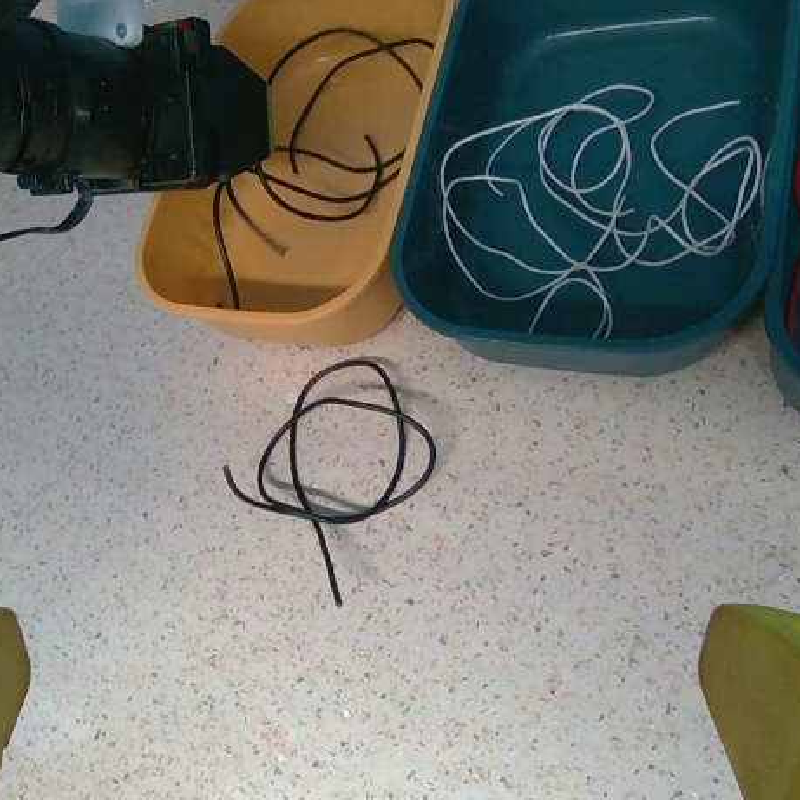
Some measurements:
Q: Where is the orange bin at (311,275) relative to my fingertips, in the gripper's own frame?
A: left 28 mm; down 52 mm; forward 347 mm
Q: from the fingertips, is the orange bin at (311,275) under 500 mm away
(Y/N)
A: Y
